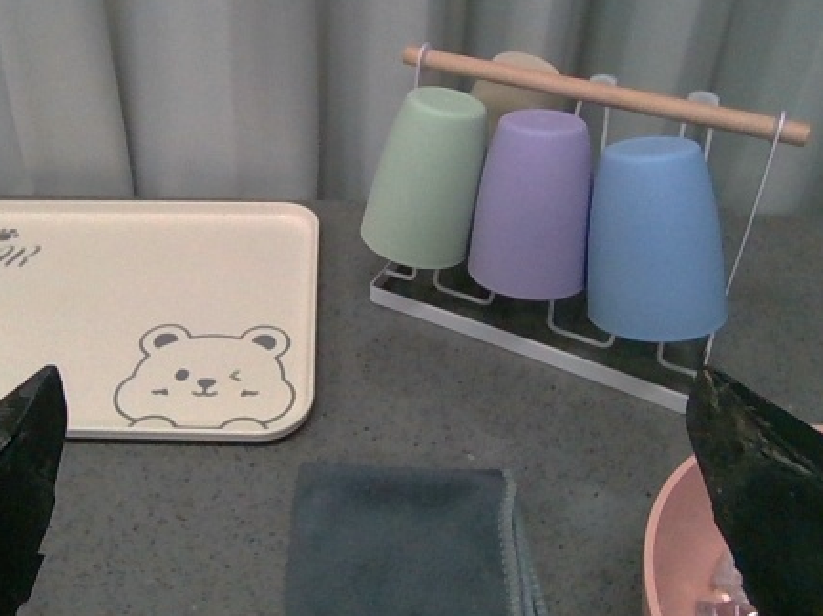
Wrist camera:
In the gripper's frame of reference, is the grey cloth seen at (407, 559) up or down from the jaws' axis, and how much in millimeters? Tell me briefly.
265 millimetres down in the tool frame.
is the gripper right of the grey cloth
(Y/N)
N.
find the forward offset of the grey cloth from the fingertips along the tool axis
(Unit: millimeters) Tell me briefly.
About 164 millimetres, forward only.
